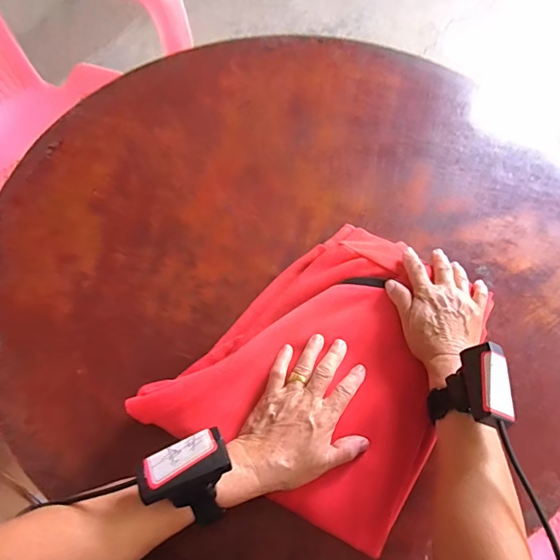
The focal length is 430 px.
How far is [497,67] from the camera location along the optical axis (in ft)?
4.954

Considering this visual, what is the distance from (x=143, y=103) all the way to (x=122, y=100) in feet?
0.105

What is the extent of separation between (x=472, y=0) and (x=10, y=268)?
6.027ft

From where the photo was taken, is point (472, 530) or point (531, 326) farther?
point (531, 326)

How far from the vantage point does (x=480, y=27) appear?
5.202 feet

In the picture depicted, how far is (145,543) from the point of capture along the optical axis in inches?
13.37

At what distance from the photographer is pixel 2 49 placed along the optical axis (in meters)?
0.878

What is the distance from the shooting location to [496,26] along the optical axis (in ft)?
5.242

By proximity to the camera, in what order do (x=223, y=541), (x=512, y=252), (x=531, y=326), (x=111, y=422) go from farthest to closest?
1. (x=512, y=252)
2. (x=531, y=326)
3. (x=111, y=422)
4. (x=223, y=541)

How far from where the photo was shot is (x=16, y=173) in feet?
2.036

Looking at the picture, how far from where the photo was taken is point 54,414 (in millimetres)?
457

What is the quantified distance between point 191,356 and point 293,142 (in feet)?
1.137

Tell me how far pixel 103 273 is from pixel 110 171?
0.157 metres

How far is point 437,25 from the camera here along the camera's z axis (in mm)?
1576

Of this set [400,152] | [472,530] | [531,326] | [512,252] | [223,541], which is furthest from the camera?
[400,152]

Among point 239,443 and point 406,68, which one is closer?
point 239,443

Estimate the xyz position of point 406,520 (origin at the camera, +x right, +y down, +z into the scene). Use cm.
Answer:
(12.2, 23.2, 39.4)

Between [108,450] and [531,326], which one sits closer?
[108,450]

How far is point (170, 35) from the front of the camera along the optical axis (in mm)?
809

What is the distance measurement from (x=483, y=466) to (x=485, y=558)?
68mm

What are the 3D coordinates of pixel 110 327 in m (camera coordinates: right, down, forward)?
(-0.192, 0.056, 0.509)

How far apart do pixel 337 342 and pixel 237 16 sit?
5.110ft

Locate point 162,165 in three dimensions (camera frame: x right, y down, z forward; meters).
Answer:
(-0.159, -0.155, 0.623)
